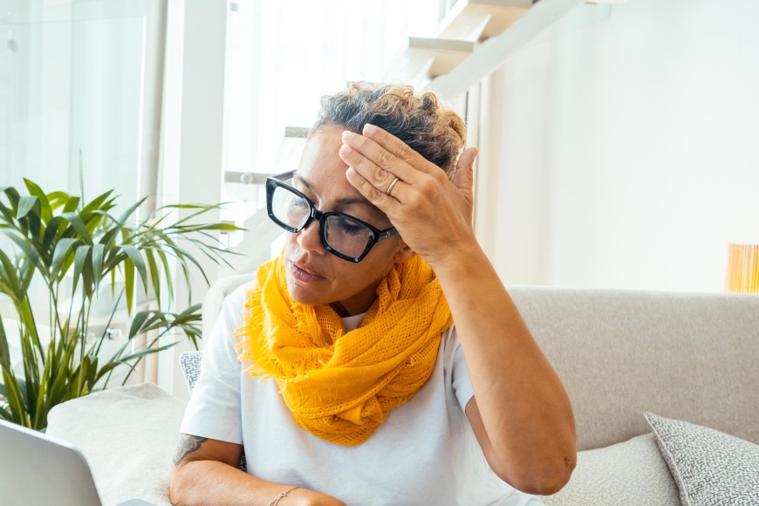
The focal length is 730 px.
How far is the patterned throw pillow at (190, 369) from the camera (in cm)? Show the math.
Opposite edges: (196, 350), (190, 393)
Physical size: about 7.8 cm
Size in the image = sqrt((196 - 190)^2 + (393 - 350)^2) = 43 px
Depth = focal length * physical size / size in the image = 730 * 7.8 / 43 = 132.4 cm
